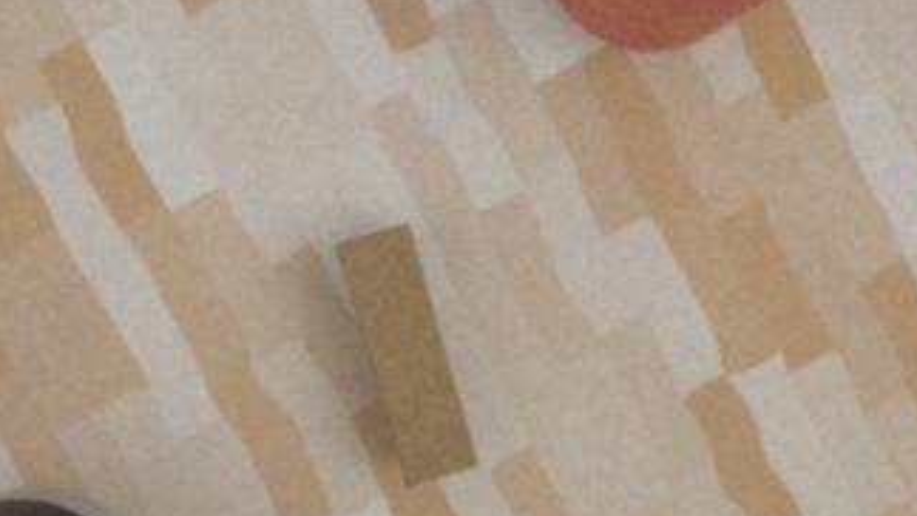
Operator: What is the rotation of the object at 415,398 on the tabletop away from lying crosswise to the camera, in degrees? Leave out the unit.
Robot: 74
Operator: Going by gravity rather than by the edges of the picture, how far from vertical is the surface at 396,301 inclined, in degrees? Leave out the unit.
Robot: 90
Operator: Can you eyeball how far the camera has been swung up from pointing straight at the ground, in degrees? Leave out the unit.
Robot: 5
